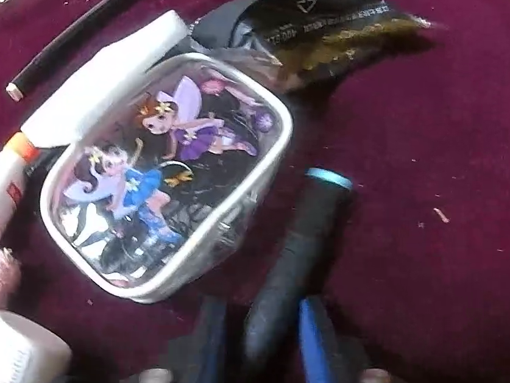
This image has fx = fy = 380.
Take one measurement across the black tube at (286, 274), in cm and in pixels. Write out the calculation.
True size ≈ 1.3 cm
Endpoints: (272, 268), (306, 283)
Apparent size = √((306 − 272)² + (283 − 268)²) = 37 px
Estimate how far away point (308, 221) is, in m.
0.135
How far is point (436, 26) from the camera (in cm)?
19.9
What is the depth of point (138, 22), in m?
0.235
